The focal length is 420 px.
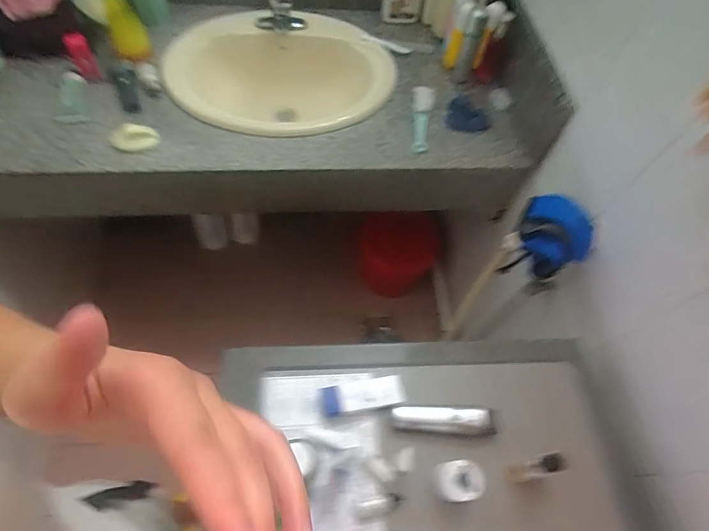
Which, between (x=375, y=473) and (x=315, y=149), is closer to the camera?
(x=375, y=473)

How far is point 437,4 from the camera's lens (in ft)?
3.605

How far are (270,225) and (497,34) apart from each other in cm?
93.6

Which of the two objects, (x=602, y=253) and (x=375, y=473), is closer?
(x=375, y=473)

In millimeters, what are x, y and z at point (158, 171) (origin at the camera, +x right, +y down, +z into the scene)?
(-392, -188, 842)

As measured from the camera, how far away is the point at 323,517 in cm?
51.4

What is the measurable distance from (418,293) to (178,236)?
0.885 meters

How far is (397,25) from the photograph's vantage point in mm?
1162

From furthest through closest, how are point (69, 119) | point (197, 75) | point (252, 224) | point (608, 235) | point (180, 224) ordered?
point (252, 224) > point (180, 224) > point (197, 75) > point (69, 119) > point (608, 235)

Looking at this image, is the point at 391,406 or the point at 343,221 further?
the point at 343,221

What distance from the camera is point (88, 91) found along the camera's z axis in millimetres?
907

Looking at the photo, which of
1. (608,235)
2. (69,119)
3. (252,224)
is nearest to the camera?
(608,235)

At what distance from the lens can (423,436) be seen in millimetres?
573

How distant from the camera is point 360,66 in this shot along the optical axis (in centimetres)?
115.3

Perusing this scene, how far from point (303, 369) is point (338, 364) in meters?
0.053

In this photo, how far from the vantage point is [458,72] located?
40.51 inches

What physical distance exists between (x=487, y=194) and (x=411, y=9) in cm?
56.0

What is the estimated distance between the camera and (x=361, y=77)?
1.170m

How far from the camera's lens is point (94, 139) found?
0.845 meters

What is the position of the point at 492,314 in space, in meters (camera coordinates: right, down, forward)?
(0.340, 0.122, 1.040)

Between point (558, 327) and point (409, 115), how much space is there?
0.559 metres

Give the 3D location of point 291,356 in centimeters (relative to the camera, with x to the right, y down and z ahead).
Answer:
(-9.1, 13.2, 61.1)

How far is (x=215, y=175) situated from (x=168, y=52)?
1.283ft
